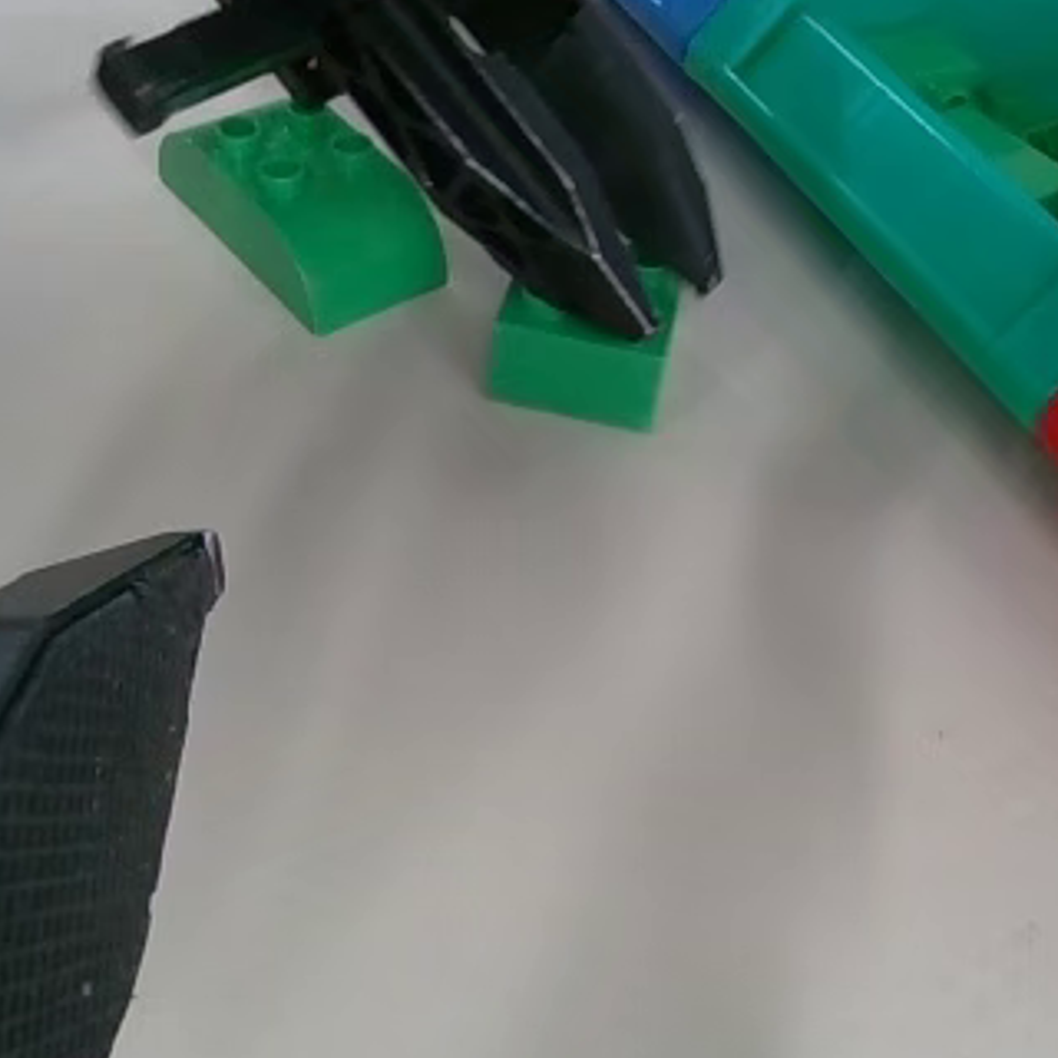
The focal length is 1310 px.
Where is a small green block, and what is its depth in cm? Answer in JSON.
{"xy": [553, 365], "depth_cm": 23.9}
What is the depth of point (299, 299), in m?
0.252
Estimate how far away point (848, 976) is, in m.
0.176
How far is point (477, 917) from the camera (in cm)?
17.7
